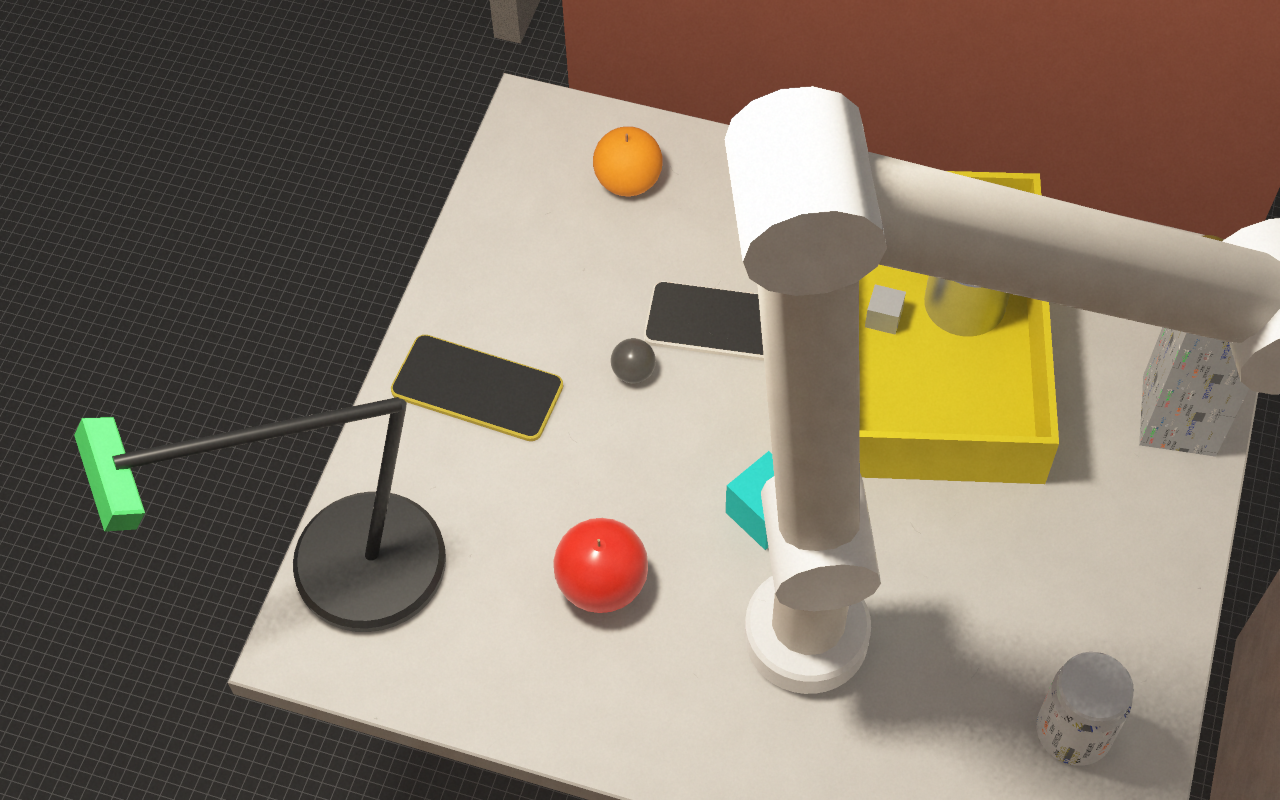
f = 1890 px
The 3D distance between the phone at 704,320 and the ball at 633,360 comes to ten centimetres.
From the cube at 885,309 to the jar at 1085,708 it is forty-five centimetres.
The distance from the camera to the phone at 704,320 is one hundred eighty-two centimetres.
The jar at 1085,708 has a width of six centimetres.
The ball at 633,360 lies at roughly one hundred seventy-six centimetres from the camera.
